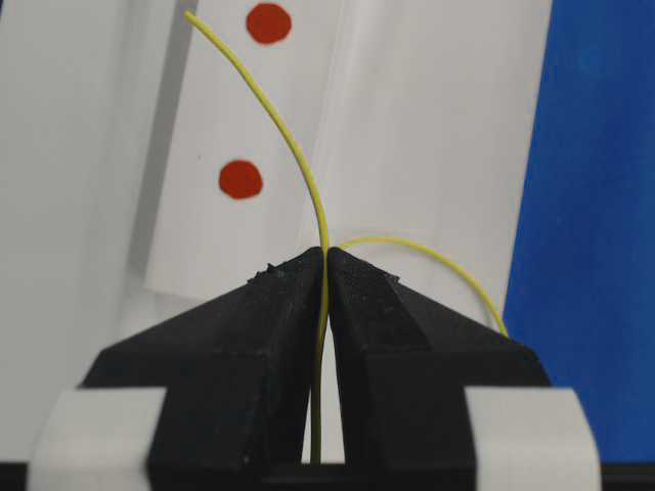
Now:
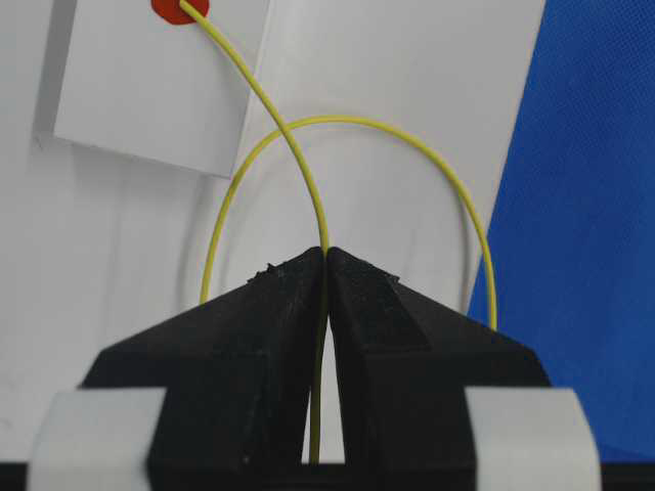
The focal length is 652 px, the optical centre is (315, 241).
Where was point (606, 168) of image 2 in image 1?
[596, 286]
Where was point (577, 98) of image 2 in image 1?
[564, 230]
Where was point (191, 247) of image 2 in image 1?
hidden
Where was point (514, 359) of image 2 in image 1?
on the gripper
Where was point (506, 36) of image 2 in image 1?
[499, 184]
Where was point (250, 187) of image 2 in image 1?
hidden
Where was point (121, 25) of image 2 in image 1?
[191, 198]
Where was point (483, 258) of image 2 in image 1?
hidden
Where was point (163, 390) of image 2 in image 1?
on the gripper
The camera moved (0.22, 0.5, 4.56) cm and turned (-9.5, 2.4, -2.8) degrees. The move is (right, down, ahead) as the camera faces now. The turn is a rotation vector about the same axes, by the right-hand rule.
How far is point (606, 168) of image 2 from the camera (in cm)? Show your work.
In image 1: (596, 286)
Lens distortion: small
With the camera's turn undone = (596, 286) rotated by (9.5, -2.4, 2.8) degrees = (564, 191)
Shift in x = 564 − 606 = -42 px
Pixels from centre = 564 − 315 = 249 px
Depth = (focal length × move right − pixels from centre × move ahead) ÷ shift = (652 × 0.22 − 249 × 4.56) ÷ (-42) = (143.44 − 1135.44) ÷ (-42) = -992 ÷ (-42) = 23.6 cm
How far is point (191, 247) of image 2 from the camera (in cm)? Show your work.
In image 1: hidden, so can't triangulate
Estimated depth ≈ 21.9 cm
